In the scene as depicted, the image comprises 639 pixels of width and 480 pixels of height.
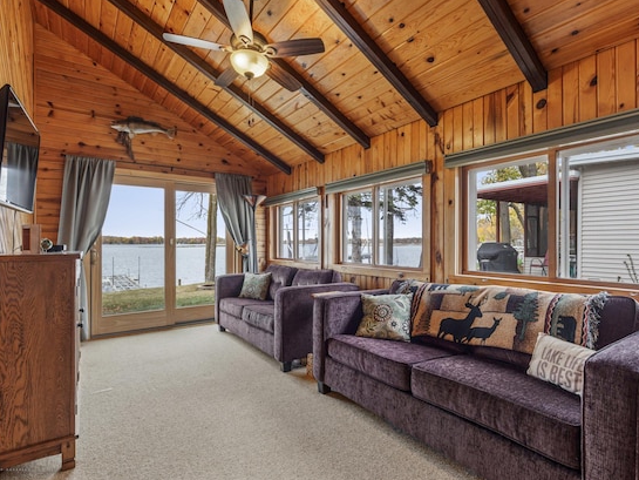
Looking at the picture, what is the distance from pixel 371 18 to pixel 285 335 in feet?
8.61

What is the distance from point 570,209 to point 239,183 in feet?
14.4

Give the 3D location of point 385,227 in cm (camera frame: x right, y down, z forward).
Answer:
(73, -14, 400)

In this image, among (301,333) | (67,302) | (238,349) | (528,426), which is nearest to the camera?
(528,426)

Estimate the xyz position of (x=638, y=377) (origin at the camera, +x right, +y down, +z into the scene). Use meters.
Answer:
(1.14, 0.49, 1.26)

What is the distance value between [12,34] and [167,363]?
302 cm

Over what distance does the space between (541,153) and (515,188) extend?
1.44ft

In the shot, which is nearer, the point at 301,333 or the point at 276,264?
the point at 301,333

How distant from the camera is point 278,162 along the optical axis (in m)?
5.30

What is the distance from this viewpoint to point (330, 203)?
4607mm

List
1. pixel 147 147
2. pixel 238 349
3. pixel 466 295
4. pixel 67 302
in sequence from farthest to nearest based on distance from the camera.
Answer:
pixel 147 147 → pixel 238 349 → pixel 466 295 → pixel 67 302

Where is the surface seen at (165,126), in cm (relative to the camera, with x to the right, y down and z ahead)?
(-211, -157, 514)

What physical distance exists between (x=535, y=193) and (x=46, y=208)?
5109 millimetres

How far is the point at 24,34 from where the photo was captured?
3.51 metres

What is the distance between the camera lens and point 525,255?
2.81 metres

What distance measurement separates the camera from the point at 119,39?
4.08 meters

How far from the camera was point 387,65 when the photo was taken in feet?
9.26

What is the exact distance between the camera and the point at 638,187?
2442 mm

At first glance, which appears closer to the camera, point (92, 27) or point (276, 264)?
point (92, 27)

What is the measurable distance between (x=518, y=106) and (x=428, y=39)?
82cm

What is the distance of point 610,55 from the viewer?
2134 mm

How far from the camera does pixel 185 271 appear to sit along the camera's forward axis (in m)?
5.31

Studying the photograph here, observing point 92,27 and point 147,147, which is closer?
point 92,27
